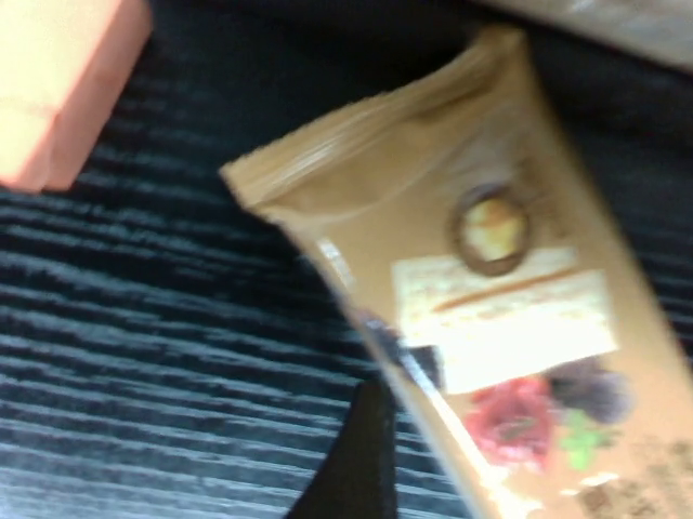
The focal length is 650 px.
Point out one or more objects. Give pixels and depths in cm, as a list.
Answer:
- snack bar (508, 303): 12.2 cm
- orange block (53, 88): 8.7 cm

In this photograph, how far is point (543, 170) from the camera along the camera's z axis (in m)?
0.122

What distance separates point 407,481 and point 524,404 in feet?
0.174

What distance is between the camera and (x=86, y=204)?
4.77 inches

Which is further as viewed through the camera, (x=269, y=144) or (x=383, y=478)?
(x=269, y=144)

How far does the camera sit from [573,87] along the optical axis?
138mm

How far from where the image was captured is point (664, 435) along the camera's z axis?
0.131 meters

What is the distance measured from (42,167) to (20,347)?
4.0 centimetres

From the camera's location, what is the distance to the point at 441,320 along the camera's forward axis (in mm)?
120

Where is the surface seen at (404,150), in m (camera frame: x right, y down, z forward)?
(0.011, -0.021, 0.118)

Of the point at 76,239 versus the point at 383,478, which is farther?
the point at 76,239

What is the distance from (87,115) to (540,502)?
108 millimetres

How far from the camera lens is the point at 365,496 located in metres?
0.075

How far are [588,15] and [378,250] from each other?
2.37 inches

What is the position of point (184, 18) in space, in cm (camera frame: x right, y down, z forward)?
(-2.9, -4.6, 12.1)

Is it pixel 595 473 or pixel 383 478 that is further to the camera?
pixel 595 473

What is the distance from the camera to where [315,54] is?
0.127m

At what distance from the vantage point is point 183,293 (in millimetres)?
126
